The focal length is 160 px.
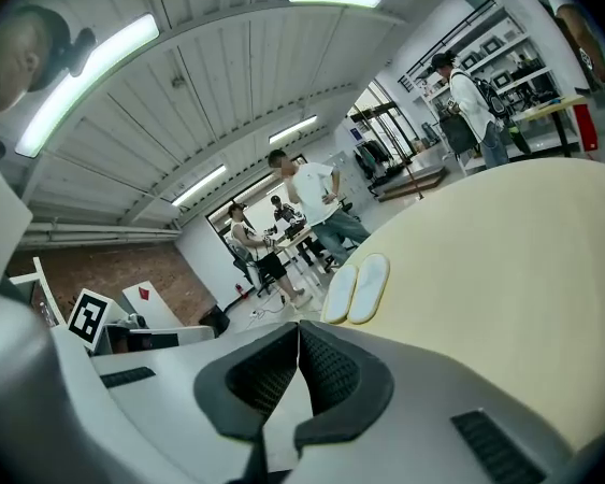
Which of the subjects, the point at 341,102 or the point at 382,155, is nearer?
the point at 341,102

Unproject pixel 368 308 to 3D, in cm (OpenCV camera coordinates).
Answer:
(15.9, 16.0, 36.5)

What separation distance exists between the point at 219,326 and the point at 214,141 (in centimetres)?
352.4

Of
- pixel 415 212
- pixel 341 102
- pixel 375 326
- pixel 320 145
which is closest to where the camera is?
pixel 375 326

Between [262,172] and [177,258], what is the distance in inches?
132.44

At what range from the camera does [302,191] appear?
1601 mm

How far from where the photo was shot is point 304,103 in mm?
2697

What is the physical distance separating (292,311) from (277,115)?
340.0cm

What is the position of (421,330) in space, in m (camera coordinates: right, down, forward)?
(0.218, 0.162, 0.238)

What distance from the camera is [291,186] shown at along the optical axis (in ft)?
5.363

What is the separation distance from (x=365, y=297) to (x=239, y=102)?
2.855 meters

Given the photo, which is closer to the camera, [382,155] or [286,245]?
[286,245]

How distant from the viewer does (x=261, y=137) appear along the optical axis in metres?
3.181

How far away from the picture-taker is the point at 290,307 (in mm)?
2317

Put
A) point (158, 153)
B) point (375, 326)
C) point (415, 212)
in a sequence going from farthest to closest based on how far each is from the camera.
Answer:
point (158, 153), point (415, 212), point (375, 326)

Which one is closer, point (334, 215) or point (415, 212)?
point (415, 212)

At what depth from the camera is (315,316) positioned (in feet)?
5.792

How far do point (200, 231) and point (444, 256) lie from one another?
195.74 inches

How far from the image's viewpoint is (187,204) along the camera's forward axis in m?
3.613

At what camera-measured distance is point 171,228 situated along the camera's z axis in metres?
3.663

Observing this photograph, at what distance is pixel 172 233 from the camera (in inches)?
130.98

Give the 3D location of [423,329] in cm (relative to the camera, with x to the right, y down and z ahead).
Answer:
(22.1, 16.0, 23.7)

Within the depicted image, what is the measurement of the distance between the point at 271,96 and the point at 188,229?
12.810 feet
